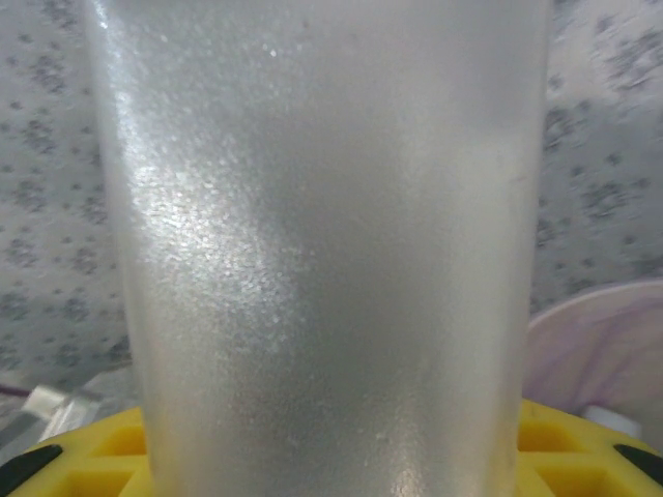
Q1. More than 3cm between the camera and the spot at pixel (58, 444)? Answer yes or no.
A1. Yes

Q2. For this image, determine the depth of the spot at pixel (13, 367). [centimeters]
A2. 63.7cm

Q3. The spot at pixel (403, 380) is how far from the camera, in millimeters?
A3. 51mm

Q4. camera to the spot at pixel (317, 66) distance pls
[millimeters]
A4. 48mm

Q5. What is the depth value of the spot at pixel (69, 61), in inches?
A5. 21.9in

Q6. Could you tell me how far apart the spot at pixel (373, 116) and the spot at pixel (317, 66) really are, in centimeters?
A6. 0.9cm

